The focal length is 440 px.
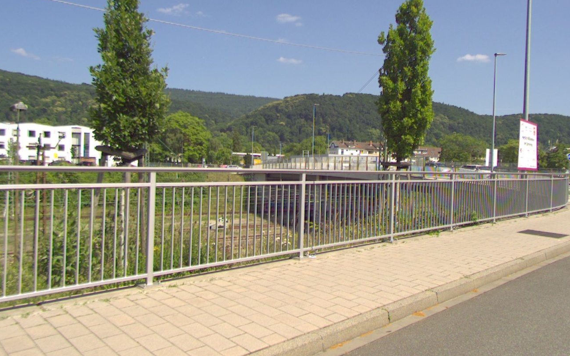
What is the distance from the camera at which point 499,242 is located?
27.2ft

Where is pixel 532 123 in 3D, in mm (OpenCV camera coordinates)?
(7885, -1688, 13975)

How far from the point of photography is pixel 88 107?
5.82 metres

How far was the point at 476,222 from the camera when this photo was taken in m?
11.2

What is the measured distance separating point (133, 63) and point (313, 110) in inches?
2262

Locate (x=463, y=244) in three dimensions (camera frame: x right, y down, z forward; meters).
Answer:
(3.25, 1.17, 8.04)

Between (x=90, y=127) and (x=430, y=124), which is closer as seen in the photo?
(x=90, y=127)

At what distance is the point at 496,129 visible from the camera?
30949 millimetres

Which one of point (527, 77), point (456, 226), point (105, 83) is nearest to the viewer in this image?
point (105, 83)

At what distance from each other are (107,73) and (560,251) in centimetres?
833

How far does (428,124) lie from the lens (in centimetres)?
1049

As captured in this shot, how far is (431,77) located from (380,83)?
1.23 metres

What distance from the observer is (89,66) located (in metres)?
5.57

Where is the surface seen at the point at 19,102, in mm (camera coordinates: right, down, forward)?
(-11637, -3186, 19082)

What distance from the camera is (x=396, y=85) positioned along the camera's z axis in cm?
1055

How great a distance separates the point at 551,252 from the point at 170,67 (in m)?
7.20

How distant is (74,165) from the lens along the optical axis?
4.30 m

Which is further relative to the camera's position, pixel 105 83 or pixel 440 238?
pixel 440 238

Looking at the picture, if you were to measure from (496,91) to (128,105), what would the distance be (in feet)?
100

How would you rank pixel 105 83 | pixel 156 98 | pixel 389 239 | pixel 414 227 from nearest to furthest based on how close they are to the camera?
pixel 105 83
pixel 156 98
pixel 389 239
pixel 414 227

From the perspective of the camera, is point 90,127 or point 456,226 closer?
point 90,127

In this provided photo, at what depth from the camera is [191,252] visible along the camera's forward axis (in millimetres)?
41633

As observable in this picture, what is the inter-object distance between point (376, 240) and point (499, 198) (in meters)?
4.89
